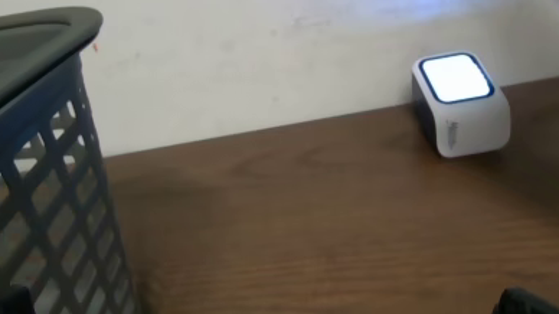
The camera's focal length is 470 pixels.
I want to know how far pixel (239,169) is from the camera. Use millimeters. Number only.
621
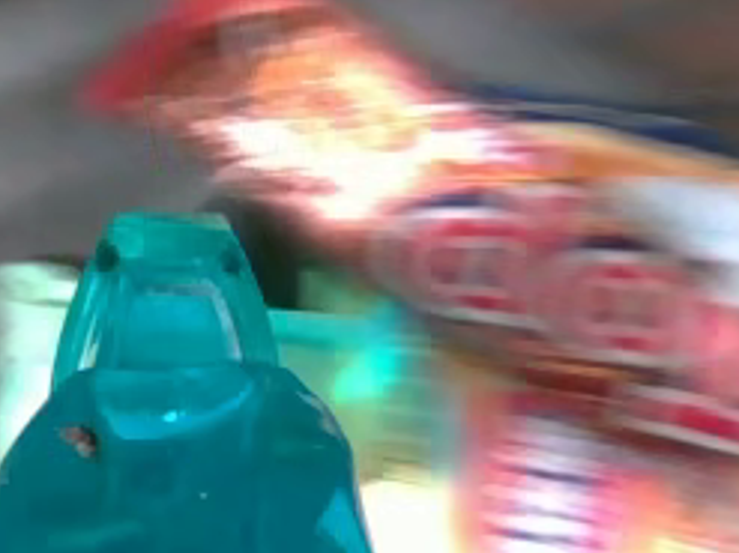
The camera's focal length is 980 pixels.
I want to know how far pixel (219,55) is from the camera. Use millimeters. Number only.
209
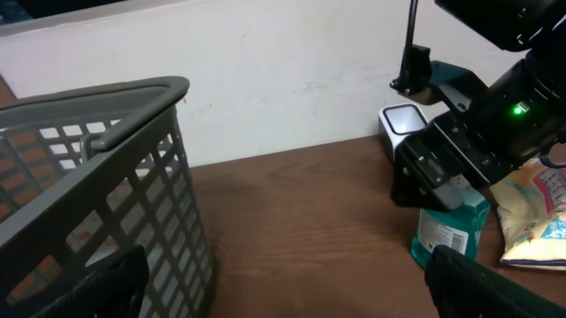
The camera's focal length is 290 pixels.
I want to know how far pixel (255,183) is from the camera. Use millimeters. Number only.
596
